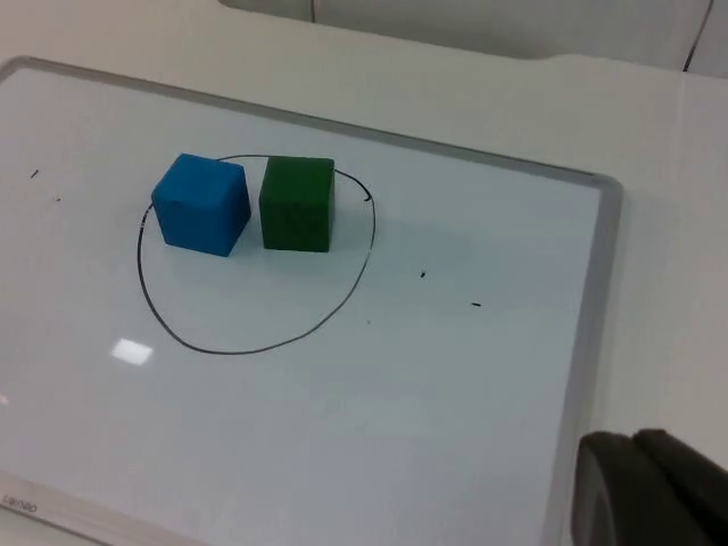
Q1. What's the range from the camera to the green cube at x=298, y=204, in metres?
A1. I'd estimate 0.474 metres.

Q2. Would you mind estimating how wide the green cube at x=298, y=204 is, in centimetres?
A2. I'd put it at 5.1 centimetres.

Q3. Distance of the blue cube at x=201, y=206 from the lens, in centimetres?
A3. Approximately 47.5 centimetres.

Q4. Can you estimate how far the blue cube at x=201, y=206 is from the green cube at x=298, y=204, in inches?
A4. That's roughly 2.6 inches.

